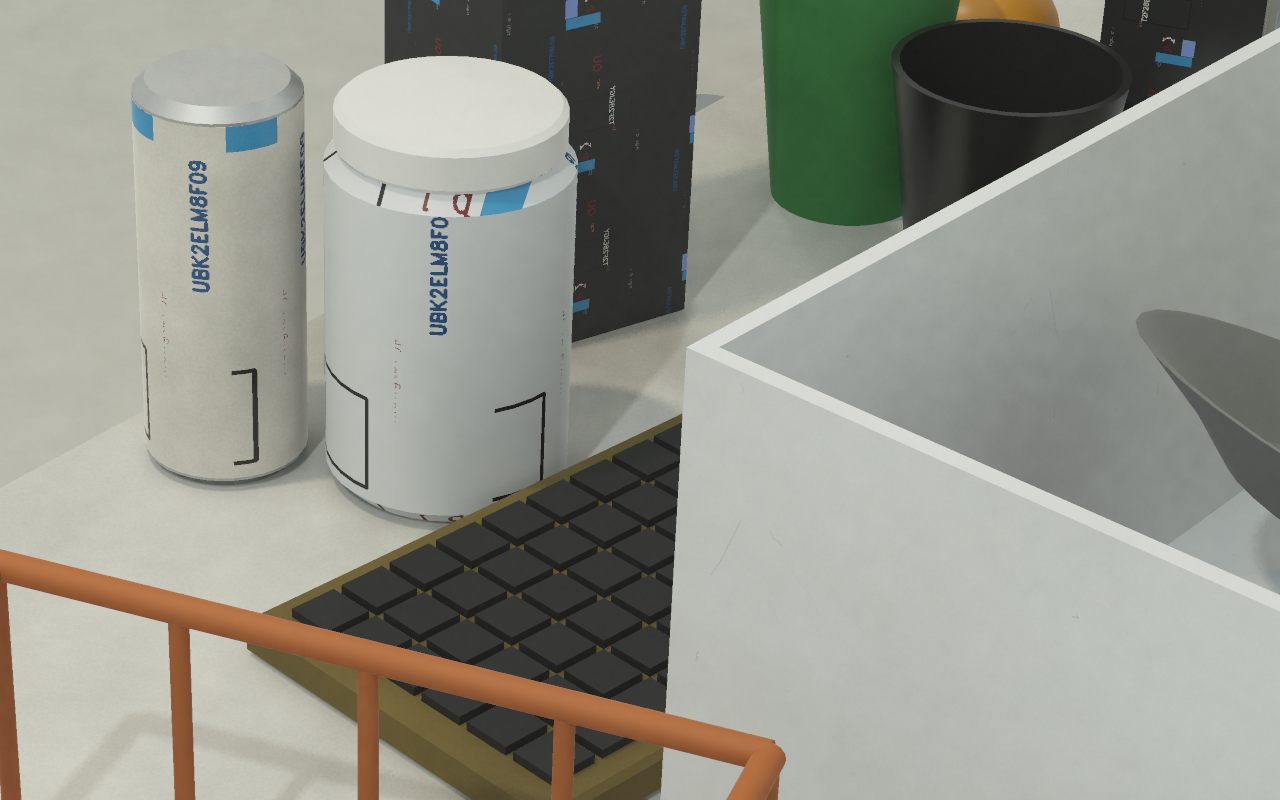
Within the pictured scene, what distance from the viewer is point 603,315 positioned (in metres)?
1.114

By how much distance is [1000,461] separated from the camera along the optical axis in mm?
896

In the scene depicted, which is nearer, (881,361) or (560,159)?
(881,361)

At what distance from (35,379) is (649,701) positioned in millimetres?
1464

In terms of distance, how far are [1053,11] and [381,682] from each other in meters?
0.501

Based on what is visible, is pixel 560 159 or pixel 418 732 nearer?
pixel 418 732

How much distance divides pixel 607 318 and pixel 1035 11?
10.11 inches

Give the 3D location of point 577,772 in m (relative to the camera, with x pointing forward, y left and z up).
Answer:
(0.870, 0.017, -0.103)

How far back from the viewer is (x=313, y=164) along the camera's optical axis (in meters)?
2.617

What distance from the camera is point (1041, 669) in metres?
0.722

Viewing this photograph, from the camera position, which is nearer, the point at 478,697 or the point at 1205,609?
the point at 1205,609

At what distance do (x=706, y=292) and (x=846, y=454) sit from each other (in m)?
0.415

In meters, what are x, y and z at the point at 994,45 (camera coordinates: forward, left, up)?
(1.159, -0.130, 0.130)

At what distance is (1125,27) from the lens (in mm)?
1190

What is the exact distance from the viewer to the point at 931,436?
860 millimetres

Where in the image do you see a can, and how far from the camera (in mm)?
(221,262), 974 mm

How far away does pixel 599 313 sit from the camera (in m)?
1.112

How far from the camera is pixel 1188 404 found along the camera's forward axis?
0.981m
